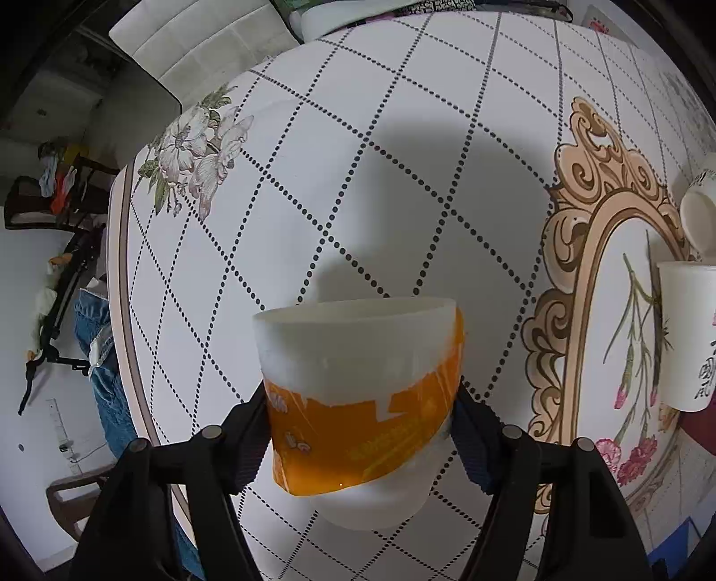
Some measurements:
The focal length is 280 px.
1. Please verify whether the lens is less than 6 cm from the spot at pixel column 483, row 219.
no
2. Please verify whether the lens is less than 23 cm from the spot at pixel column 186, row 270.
yes
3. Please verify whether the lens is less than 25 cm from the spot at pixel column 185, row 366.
yes
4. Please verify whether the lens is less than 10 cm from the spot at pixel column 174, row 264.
no
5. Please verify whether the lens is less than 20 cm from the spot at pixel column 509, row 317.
yes
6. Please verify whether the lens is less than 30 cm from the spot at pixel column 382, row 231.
yes
